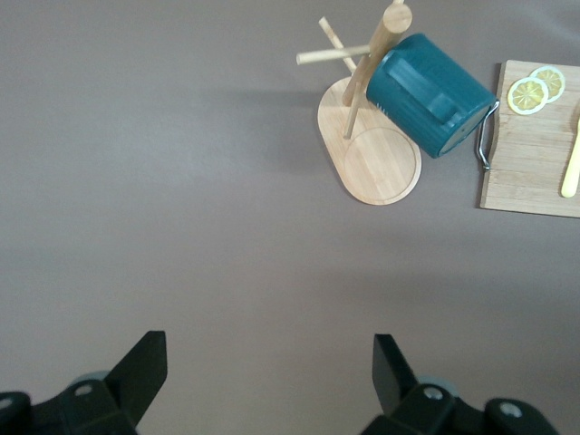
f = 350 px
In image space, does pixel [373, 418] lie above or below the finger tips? below
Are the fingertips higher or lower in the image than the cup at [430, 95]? lower
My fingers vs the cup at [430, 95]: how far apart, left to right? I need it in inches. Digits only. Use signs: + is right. 5.2
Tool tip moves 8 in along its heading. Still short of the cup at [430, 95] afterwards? no
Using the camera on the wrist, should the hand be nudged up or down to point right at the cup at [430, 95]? up
